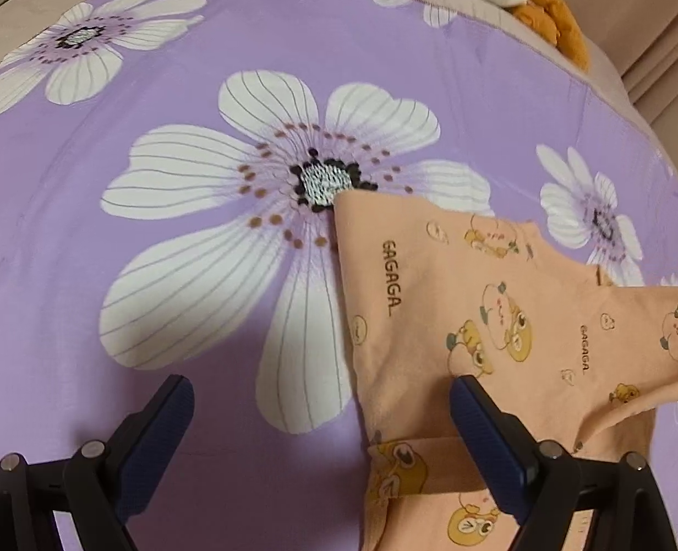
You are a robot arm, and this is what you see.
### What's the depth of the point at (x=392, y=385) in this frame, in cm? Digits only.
13.7

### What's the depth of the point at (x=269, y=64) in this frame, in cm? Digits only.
22.7

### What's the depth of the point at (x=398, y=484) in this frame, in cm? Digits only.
11.5

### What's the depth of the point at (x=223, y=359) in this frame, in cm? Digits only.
13.2

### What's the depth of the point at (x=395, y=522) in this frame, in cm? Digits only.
11.7

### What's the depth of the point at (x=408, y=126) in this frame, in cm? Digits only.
24.0

